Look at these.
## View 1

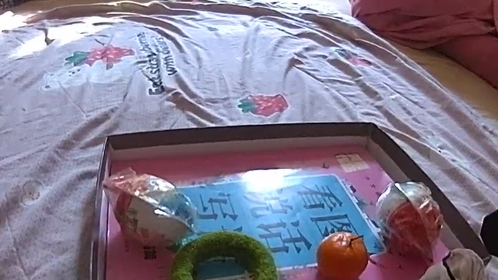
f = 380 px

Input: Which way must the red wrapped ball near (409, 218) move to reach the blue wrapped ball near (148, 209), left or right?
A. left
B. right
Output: A
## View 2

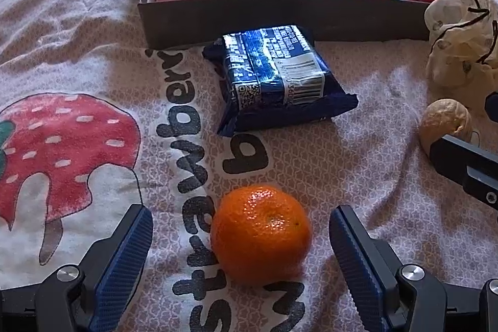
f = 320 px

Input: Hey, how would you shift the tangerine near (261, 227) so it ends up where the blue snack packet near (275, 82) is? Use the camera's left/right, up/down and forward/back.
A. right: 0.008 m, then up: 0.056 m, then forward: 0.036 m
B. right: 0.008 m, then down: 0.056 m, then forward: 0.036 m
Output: A
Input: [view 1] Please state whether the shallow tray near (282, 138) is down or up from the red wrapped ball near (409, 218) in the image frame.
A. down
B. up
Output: B
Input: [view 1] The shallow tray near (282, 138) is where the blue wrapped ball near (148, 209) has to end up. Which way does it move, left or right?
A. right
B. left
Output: A
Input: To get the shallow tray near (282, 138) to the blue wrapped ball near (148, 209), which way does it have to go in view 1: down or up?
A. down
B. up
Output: A
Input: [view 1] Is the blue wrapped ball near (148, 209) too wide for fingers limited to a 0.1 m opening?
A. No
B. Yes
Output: A
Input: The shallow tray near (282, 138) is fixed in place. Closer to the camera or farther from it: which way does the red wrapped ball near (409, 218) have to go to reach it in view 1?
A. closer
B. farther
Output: B
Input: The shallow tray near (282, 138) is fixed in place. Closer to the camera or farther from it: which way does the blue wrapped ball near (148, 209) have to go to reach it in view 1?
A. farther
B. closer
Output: A
